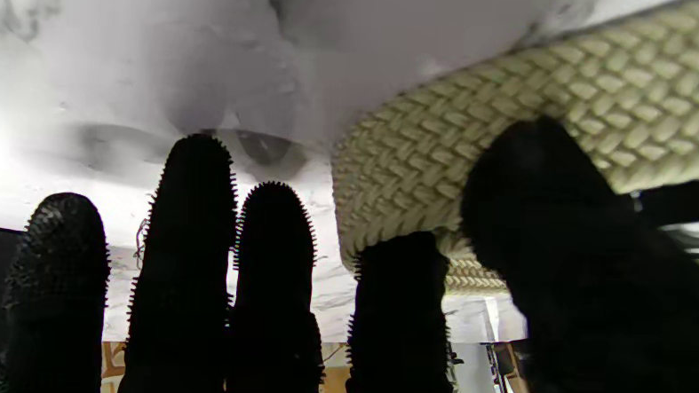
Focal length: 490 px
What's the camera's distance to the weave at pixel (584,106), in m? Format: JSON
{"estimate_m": 0.102}

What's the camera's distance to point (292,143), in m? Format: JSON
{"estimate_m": 0.131}

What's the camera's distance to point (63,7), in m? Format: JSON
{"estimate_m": 0.074}

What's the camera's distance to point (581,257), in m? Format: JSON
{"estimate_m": 0.069}

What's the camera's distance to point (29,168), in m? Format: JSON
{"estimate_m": 0.118}

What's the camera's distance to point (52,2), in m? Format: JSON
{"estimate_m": 0.072}

